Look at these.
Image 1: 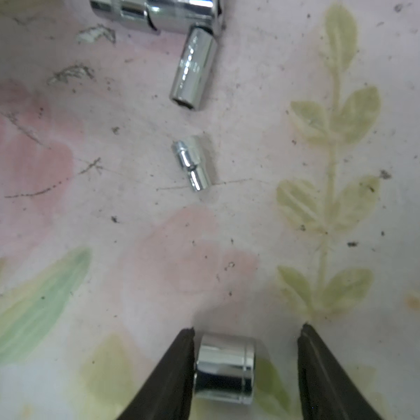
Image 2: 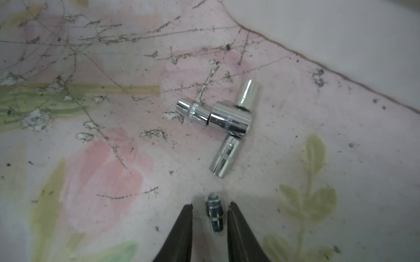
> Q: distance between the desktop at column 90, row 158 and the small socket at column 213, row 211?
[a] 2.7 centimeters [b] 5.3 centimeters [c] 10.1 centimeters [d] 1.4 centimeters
c
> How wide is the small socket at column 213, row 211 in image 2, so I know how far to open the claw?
1.1 centimeters
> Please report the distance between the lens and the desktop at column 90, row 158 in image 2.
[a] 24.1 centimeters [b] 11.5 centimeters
b
